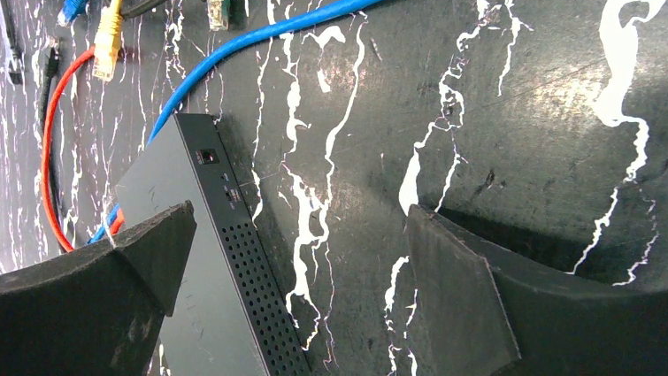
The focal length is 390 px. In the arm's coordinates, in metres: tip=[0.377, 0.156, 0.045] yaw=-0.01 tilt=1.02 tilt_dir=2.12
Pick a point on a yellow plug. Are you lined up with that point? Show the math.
Yellow plug: at (107, 40)
Spot straight below the gripper: (347, 202)
Offset right in the image ≈ -0.167 m
Offset up in the image ≈ 0.094 m
Image right, in the arm's axes = (cos(yaw), sin(yaw)) = (cos(-0.01), sin(-0.01)) = (1.000, -0.010)
Image up, in the arm's axes = (-sin(yaw), cos(yaw)) = (0.010, 1.000)
Move = offset right × image right + offset up × image up = -0.167 × (1.000, -0.010) + 0.094 × (0.010, 1.000) = (-0.166, 0.096) m
Target = tip + move = (0.377, 0.156) + (-0.166, 0.096) = (0.211, 0.252) m
Distance to move = √((-0.166)² + 0.096²) = 0.192 m
Lined up (within 0.02 m)? 0.192 ≥ 0.02, so no
